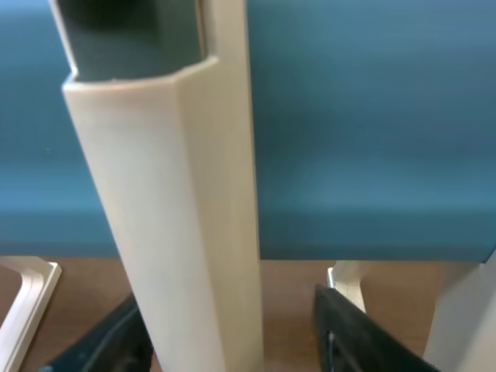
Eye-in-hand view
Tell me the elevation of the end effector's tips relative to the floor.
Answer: The tips are 20.4 cm up.
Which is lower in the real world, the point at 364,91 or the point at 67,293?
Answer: It's the point at 67,293.
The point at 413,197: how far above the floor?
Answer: Its height is 23.2 cm.
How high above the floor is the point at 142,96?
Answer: It's 27.3 cm up.
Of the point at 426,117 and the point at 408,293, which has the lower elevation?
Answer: The point at 408,293 is lower.
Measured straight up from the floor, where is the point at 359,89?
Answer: It's 25.8 cm up.
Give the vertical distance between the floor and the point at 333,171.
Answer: It's 23.8 cm up.
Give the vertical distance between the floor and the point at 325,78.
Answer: It's 26.0 cm up.
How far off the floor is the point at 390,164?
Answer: Its height is 24.0 cm.
